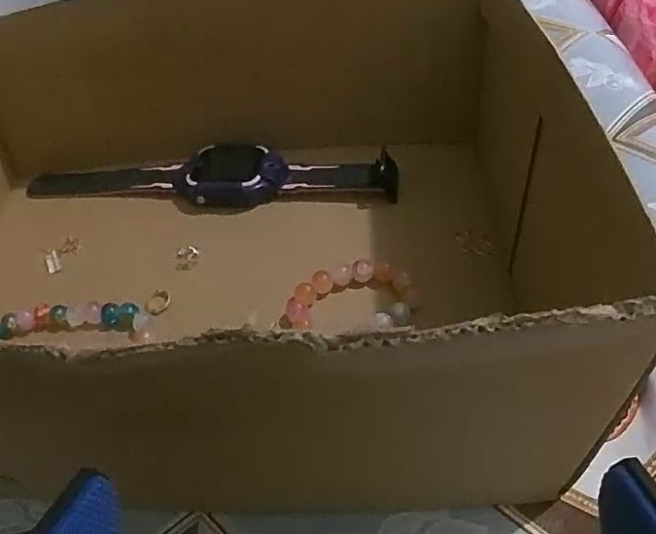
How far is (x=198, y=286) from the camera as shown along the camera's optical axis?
27.7 cm

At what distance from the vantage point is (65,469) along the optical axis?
0.175m

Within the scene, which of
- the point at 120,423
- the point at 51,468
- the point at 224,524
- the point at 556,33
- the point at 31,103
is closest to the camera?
the point at 120,423

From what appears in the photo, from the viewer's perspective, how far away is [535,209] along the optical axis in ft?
0.734

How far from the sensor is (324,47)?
29.7 centimetres

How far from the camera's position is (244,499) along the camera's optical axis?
0.620 feet

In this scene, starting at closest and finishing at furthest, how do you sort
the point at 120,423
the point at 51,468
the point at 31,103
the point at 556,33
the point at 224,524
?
the point at 120,423 < the point at 51,468 < the point at 224,524 < the point at 31,103 < the point at 556,33

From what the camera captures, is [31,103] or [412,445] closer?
[412,445]

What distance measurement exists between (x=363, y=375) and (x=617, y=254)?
7.9 cm

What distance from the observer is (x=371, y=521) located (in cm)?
19.8

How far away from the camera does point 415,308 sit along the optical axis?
0.846 ft

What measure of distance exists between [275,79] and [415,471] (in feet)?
0.725

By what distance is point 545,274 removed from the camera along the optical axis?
0.701 ft

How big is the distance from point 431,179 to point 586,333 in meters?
0.209

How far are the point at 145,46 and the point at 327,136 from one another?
0.114m

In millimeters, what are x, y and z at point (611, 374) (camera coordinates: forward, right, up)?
(132, 69, -25)

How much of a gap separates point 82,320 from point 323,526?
0.148m

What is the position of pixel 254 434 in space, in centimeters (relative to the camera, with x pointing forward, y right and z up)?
(15.0, -1.9, -4.3)

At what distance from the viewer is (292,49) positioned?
0.297 m

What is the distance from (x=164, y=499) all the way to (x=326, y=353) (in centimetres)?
11.1

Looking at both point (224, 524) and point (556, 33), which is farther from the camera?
point (556, 33)

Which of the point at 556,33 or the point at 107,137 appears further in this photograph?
the point at 556,33

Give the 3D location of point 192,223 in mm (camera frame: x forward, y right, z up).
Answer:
(309, -71, 23)
